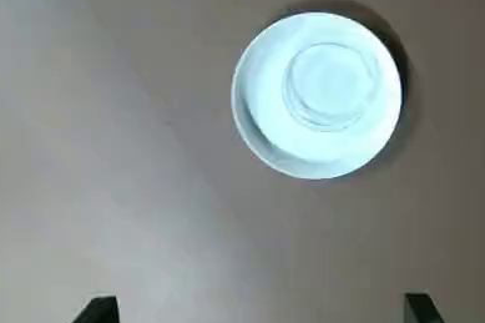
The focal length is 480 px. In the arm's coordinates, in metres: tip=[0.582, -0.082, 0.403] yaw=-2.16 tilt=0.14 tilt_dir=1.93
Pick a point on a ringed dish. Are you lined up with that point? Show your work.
Ringed dish: at (318, 94)
Where the gripper would land: (313, 99)
Offset right in the picture ≈ 0.006 m
Offset up in the picture ≈ 0.006 m
Picture right, in the arm's axes = (cos(yaw), sin(yaw)) = (cos(-2.16), sin(-2.16)) = (-0.556, -0.831)
Picture up, in the arm's axes = (-sin(yaw), cos(yaw)) = (0.831, -0.556)
Move = offset right × picture right + offset up × picture up = 0.006 × (-0.556, -0.831) + 0.006 × (0.831, -0.556) = (0.002, -0.008) m
New position = tip + move = (0.582, -0.082) + (0.002, -0.008) = (0.584, -0.090) m
Length of the move = √(0.002² + (-0.008)²) = 0.008 m
Lined up (within 0.02 m)? 0.008 < 0.02, so yes
